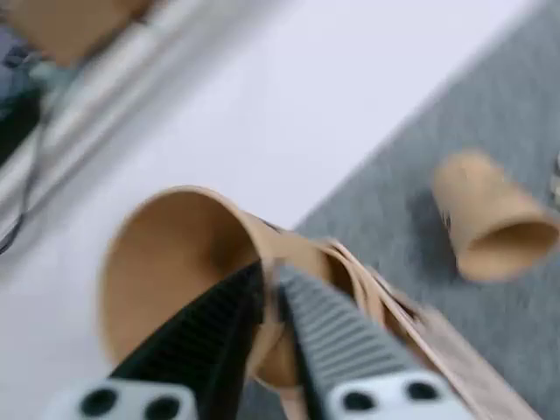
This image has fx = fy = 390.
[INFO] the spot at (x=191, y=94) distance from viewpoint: 12.8 in
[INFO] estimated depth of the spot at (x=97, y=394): 2.9 in
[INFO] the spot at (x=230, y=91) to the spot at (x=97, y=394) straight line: 11.5 in
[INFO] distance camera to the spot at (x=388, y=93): 16.3 in
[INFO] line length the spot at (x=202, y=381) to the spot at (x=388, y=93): 15.3 in
